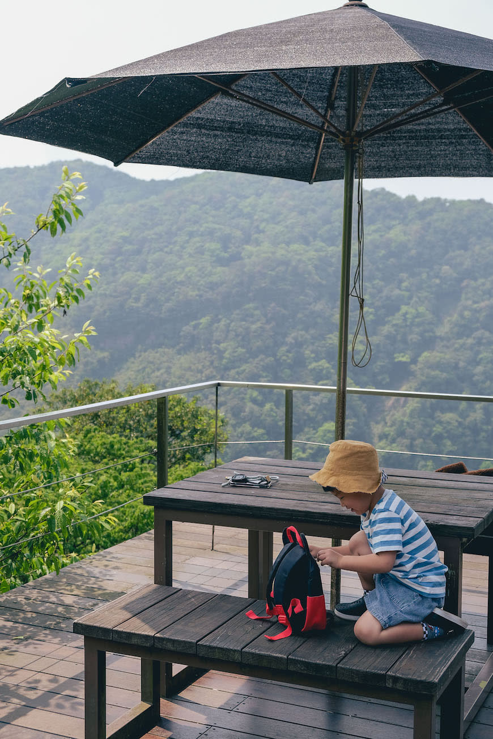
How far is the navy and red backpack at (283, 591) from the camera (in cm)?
189.8
